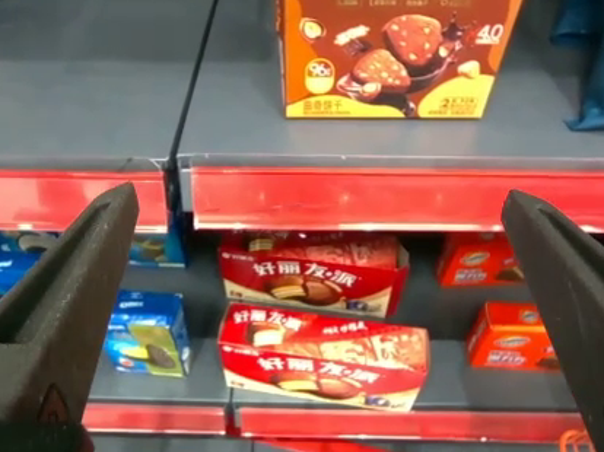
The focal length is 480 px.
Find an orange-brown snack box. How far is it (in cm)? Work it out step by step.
Pixel: (302, 355)
Edge pixels: (219, 343), (426, 372)
Span in the image = sqrt((426 - 219)^2 + (372 - 343)^2) = 209 px
Actual span: about 23.2 cm
Distance = focal length * actual span / span in the image = 480 * 23.2 / 209 = 53.3 cm
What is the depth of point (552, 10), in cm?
44.3
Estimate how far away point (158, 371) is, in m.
0.620
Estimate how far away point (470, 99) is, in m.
0.314
